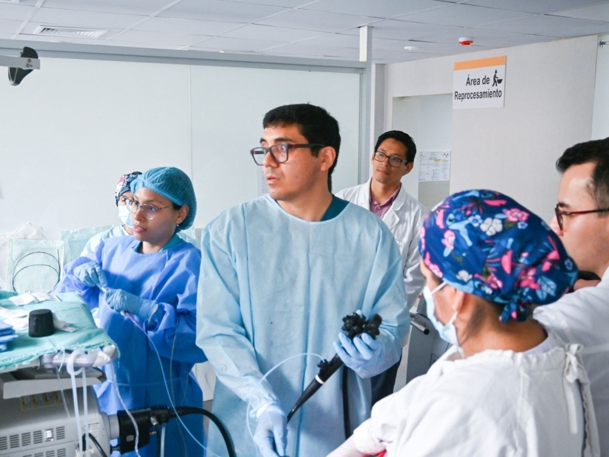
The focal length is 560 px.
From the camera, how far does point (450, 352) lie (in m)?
0.92

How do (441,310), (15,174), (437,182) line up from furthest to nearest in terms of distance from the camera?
(437,182) → (15,174) → (441,310)

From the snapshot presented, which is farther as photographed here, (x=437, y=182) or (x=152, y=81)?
(x=437, y=182)

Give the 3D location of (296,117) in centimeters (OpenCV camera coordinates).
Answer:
(-2, -30, 152)

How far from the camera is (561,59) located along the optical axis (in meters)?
4.91

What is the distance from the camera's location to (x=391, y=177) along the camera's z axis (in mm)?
2741

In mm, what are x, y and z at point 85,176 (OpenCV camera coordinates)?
(-906, -214, 2352)

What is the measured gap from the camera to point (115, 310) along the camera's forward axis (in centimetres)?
170

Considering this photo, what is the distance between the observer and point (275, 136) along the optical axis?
1518mm

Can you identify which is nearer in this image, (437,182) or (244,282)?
(244,282)

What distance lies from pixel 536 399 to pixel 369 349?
56 cm

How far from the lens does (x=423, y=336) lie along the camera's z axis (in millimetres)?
2642

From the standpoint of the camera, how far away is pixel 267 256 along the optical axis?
1.47 meters

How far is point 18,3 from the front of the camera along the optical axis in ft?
12.1

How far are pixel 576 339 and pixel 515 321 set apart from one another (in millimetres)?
215

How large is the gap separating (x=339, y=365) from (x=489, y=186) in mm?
4807

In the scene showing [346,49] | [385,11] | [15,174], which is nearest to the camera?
[15,174]

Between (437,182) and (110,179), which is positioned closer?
(110,179)

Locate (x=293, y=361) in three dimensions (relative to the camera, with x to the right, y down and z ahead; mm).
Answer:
(-29, 340, 1443)

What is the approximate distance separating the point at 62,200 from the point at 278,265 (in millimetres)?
1277

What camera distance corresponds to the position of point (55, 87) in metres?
2.25

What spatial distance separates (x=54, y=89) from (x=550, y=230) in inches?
80.6

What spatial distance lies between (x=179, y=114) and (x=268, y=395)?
1.61 metres
